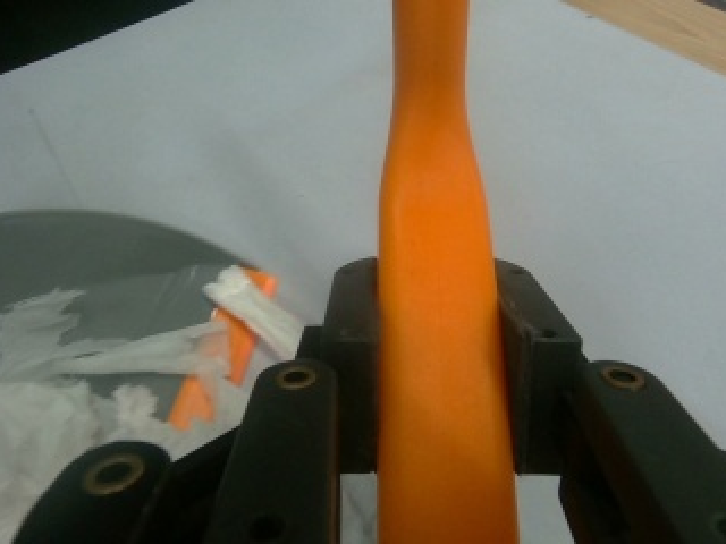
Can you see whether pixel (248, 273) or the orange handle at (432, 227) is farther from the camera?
pixel (248, 273)

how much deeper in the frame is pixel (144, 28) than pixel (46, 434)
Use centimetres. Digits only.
16

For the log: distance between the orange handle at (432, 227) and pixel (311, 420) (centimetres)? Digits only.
5

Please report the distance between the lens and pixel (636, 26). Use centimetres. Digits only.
32

